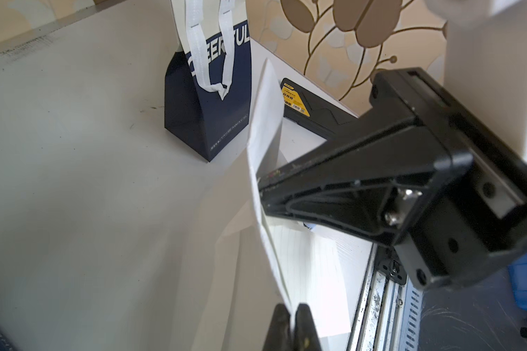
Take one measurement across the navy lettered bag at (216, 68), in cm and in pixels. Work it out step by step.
Actual span ≈ 12.3 cm
Endpoints: (168, 67), (251, 69)
Span in the image = √((251 - 168)² + (69 - 67)²) = 83 px
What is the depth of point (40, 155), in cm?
33.0
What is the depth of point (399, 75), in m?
0.126
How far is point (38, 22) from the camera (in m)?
0.418
